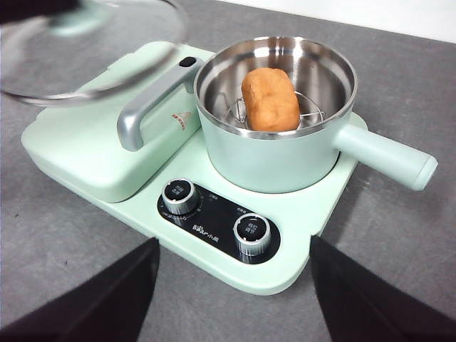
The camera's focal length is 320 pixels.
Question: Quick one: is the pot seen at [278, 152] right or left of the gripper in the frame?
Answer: Right.

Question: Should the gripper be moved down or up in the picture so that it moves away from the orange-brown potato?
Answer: Down.

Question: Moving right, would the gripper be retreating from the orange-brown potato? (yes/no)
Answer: No.

